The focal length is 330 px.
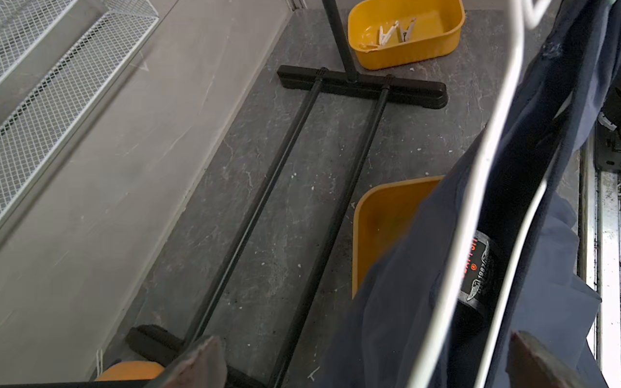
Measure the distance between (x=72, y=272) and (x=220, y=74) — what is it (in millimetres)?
439

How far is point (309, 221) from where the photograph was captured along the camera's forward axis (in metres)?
0.597

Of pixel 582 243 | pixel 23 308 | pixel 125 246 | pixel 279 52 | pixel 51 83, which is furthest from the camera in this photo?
pixel 279 52

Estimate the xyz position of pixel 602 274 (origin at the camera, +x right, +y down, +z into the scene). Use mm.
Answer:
(402, 106, 398)

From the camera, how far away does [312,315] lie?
1.724 ft

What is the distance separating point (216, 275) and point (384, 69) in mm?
510

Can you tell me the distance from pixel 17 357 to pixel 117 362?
12.3 centimetres

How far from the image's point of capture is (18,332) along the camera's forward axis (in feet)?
1.831

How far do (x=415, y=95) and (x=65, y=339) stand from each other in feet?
2.335

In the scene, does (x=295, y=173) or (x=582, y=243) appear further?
(x=295, y=173)

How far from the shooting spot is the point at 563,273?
300mm

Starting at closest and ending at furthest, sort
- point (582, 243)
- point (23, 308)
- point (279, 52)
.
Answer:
point (582, 243)
point (23, 308)
point (279, 52)

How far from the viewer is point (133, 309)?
654 mm

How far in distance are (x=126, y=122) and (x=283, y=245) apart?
336mm

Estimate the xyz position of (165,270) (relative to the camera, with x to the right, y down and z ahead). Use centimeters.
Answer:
(-26.0, 12.9, 66.6)

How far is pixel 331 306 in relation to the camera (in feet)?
1.709

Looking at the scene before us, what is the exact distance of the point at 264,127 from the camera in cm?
73.6

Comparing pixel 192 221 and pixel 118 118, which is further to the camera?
pixel 192 221

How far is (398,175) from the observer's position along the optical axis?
1.877 feet

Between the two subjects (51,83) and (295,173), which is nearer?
(51,83)

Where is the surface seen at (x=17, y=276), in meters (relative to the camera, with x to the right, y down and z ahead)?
(-0.405, 0.106, 0.544)

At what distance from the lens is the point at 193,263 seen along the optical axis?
651 mm

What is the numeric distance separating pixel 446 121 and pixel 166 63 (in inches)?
21.28
